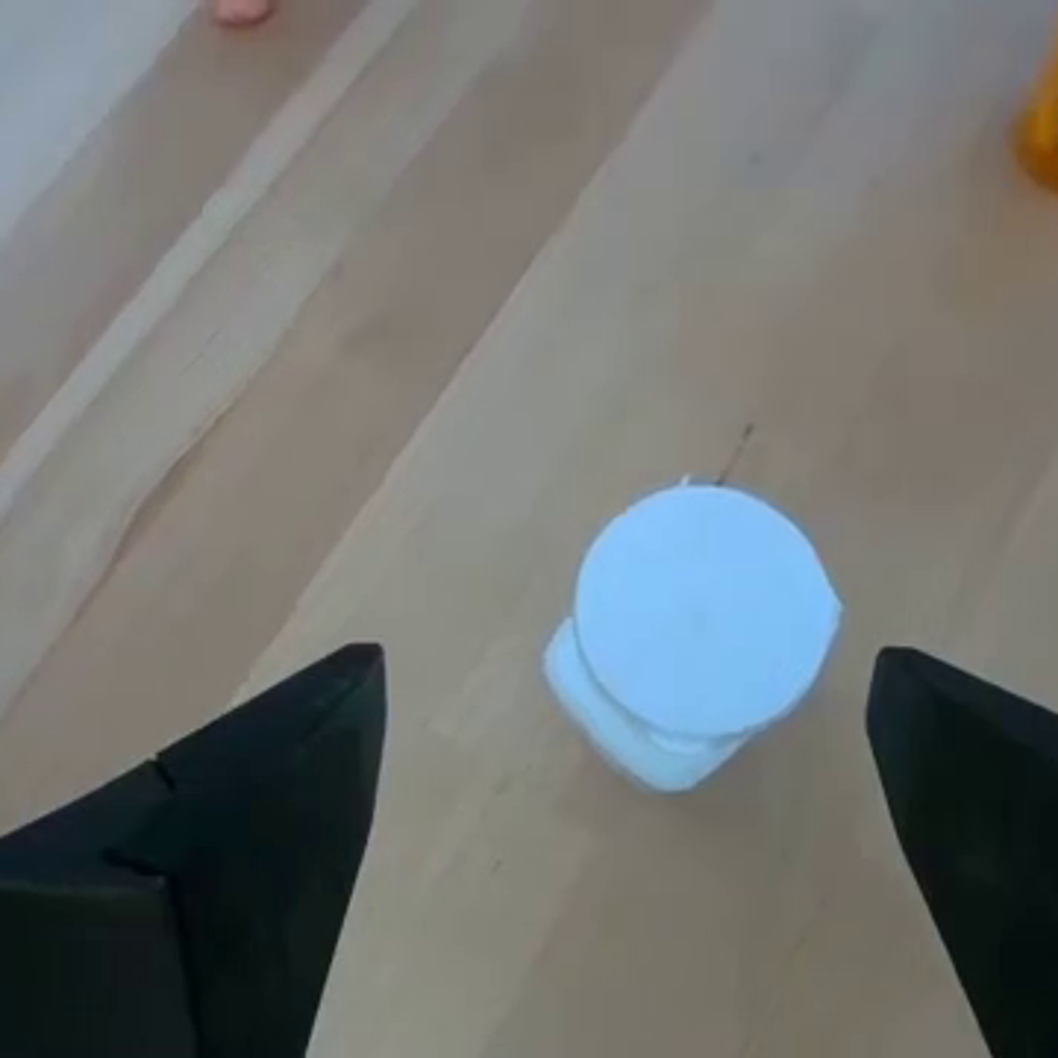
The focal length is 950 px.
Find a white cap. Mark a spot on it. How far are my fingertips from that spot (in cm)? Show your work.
Where the fingertips would meet: pixel (628, 704), depth ≈ 11.0 cm
White cap: pixel (712, 612), depth ≈ 14.5 cm
Forward = object depth - fingertip depth = 14.5 - 11.0 = 3.5 cm
Right of the fingertips ≈ 1.6 cm
Down from the fingertips ≈ -0.8 cm
Straight-line distance = sqrt(forward^2 + right^2 + down^2) = sqrt(3.5^2 + 1.6^2 + (-0.8)^2) = 3.9 cm
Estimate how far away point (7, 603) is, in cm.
24.5
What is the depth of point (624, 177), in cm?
26.5
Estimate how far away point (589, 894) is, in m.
0.213
